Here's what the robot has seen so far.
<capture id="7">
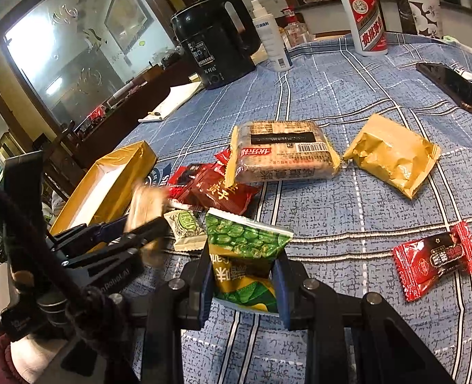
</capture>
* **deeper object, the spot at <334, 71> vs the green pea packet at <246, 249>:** the spot at <334, 71>
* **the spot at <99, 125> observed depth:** 115.6 centimetres
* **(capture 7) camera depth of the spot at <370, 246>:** 11.6 centimetres
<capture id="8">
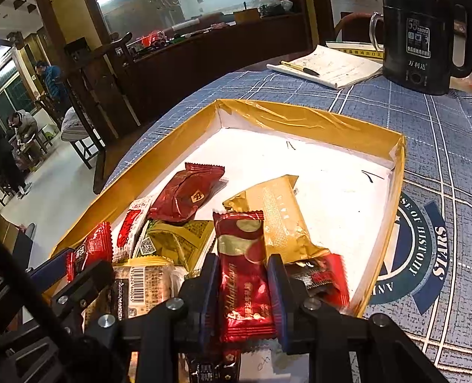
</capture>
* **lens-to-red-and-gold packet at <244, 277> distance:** 10.9 centimetres
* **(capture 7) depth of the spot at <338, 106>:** 22.7 centimetres
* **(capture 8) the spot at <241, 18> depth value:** 108.5 centimetres
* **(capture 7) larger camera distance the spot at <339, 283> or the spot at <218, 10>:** the spot at <218, 10>
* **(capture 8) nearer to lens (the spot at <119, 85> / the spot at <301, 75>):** the spot at <301, 75>
